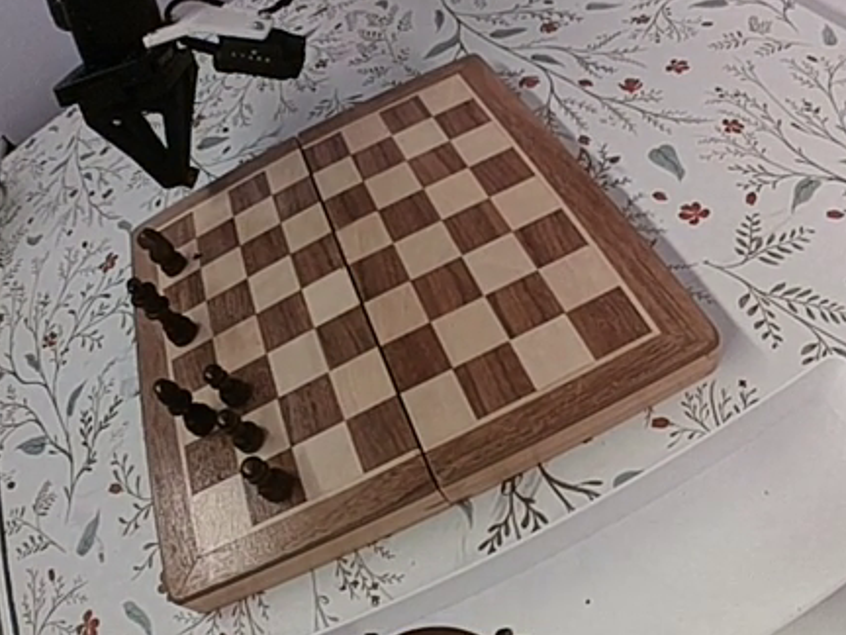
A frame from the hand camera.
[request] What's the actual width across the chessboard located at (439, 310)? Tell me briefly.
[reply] Roughly 28.2 centimetres.
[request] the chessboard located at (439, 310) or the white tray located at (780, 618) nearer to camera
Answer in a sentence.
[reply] The white tray is closest.
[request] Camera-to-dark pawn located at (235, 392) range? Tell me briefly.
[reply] Maybe 33.4 centimetres.
